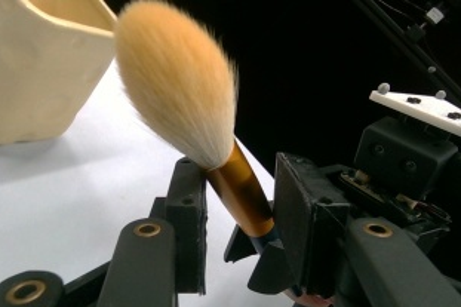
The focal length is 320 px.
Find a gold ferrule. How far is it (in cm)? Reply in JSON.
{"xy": [231, 178], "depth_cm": 9.9}
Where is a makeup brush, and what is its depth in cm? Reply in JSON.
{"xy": [175, 65], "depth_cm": 7.9}
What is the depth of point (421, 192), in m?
0.170
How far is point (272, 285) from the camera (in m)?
0.124
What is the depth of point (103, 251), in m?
0.239
